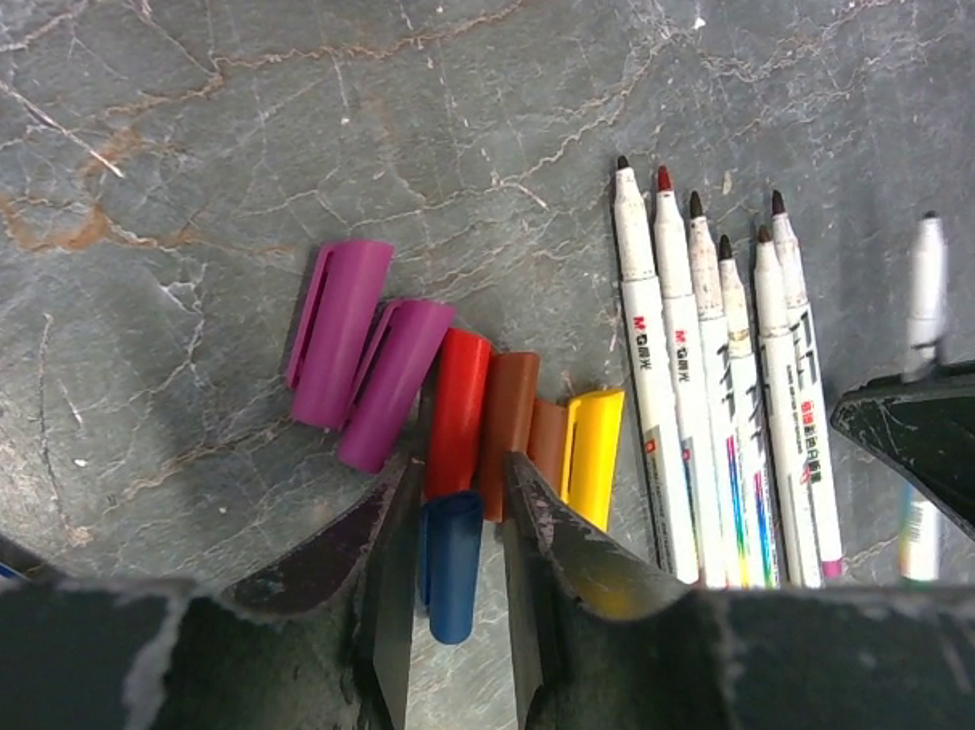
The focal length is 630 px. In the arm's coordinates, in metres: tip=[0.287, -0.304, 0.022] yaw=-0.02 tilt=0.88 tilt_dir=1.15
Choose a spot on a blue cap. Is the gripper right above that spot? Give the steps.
Blue cap: at (452, 566)
Spot straight below the gripper: (460, 465)
Gap right in the image ~ -0.003 m
Gap up in the image ~ -0.024 m
Image right, in the arm's axes = (cos(yaw), sin(yaw)) = (cos(-0.02), sin(-0.02)) = (1.000, -0.020)
Image up, in the arm's axes = (-sin(yaw), cos(yaw)) = (0.020, 1.000)
Move = gap right * image right + gap up * image up = -0.003 * (1.000, -0.020) + (-0.024) * (0.020, 1.000) = (-0.003, -0.024) m
New position = tip + move = (0.287, -0.304) + (-0.003, -0.024) = (0.284, -0.328) m
Length of the move = sqrt((-0.003)**2 + (-0.024)**2) = 0.024 m
Lined up (within 0.02 m)? 0.024 >= 0.02, so no
